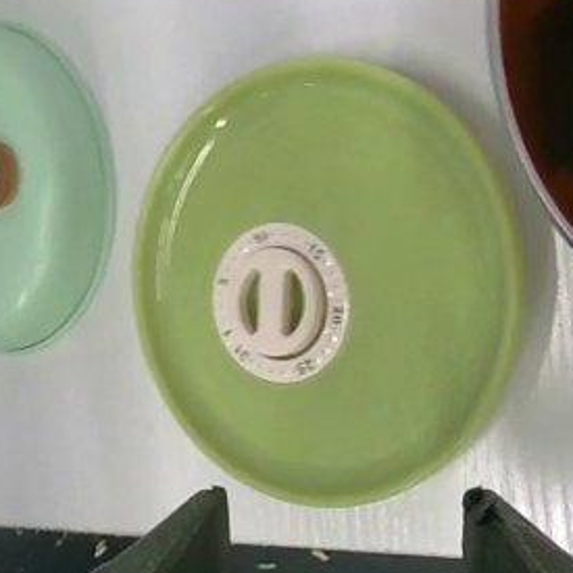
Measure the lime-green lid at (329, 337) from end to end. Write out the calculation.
True size ≈ 11.2 cm
Endpoints: (329, 59), (329, 503)
Apparent size = 503 - 59 = 444 px
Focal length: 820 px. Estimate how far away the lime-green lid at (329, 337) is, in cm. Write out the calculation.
Depth = focal length · true size / apparent size = 820 · 11.2 / 444 = 20.7 cm
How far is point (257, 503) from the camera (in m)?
0.247
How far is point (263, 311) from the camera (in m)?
0.219
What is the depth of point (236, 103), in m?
0.212
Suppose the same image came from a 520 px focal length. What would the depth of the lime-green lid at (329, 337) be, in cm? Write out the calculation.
Depth = focal length · true size / apparent size = 520 · 11.2 / 444 = 13.1 cm
